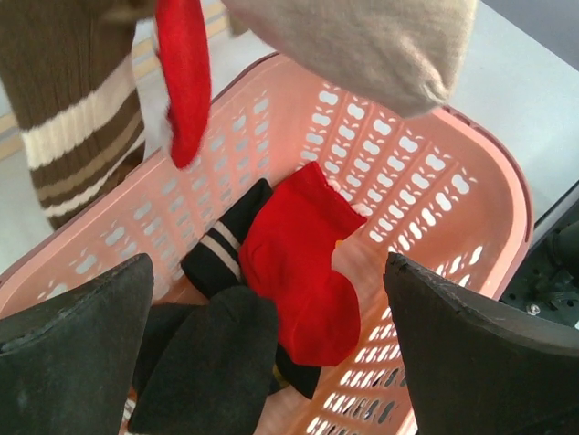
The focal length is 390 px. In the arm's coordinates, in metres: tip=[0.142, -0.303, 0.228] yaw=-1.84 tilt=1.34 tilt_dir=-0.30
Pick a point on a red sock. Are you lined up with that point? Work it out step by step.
Red sock: pixel (306, 219)
Where the gripper would land if lowered vertically: (250, 338)
Offset right in the picture ≈ 0.050 m
Offset up in the picture ≈ 0.106 m
Picture right, in the arm's axes = (cos(yaw), sin(yaw)) = (cos(-1.84), sin(-1.84)) = (-0.266, -0.964)
Picture up, in the arm's axes = (-sin(yaw), cos(yaw)) = (0.964, -0.266)
Move = offset right × picture right + offset up × picture up = 0.050 × (-0.266, -0.964) + 0.106 × (0.964, -0.266) = (0.089, -0.076) m
Goal = tip + move = (0.142, -0.303) + (0.089, -0.076) = (0.231, -0.379) m
Length of the move = √(0.089² + (-0.076)²) = 0.117 m
Lined up (within 0.02 m)? 0.117 ≥ 0.02, so no
